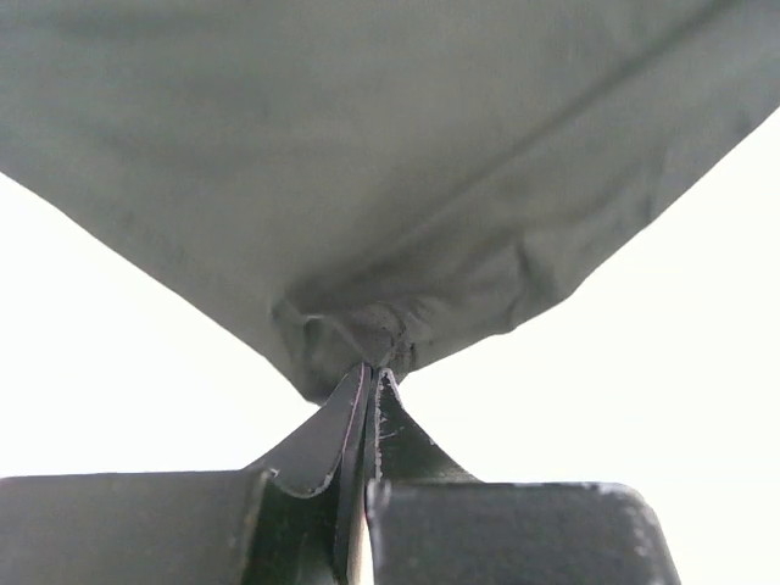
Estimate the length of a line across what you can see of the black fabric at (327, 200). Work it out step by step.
Physical size ≈ 25.2 cm
Edge pixels: (49, 200), (673, 200)
Size in the image = 673 - 49 = 624 px
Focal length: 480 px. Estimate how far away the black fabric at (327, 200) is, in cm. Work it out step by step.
Distance = focal length * physical size / size in the image = 480 * 25.2 / 624 = 19.4 cm
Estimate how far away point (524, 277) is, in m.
0.20
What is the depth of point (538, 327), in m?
0.21
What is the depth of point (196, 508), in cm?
3.2
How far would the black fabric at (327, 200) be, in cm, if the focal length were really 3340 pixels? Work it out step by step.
Distance = focal length * physical size / size in the image = 3340 * 25.2 / 624 = 134.9 cm
